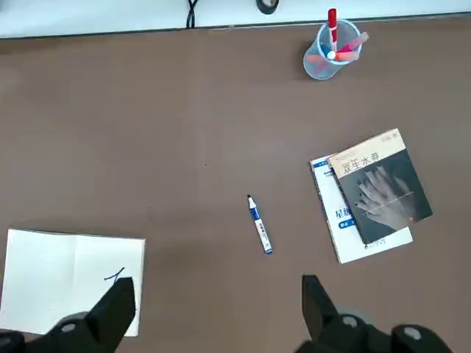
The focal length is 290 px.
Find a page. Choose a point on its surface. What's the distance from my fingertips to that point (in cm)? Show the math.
Where the fingertips would meet: at (220, 277), depth ≈ 15.6 cm
Page: at (37, 294), depth ≈ 59.9 cm
Forward = object depth - fingertip depth = 59.9 - 15.6 = 44.3 cm
Right of the fingertips ≈ -41.4 cm
Down from the fingertips ≈ 19.3 cm
Straight-line distance = √(forward² + right² + down²) = √(44.3² + (-41.4)² + 19.3²) = 63.6 cm
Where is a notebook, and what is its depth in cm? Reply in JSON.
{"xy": [57, 273], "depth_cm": 60.0}
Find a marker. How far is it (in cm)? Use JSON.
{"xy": [260, 228], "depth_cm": 62.4}
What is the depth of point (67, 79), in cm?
61.8
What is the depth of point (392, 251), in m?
0.65
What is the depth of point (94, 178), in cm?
61.8
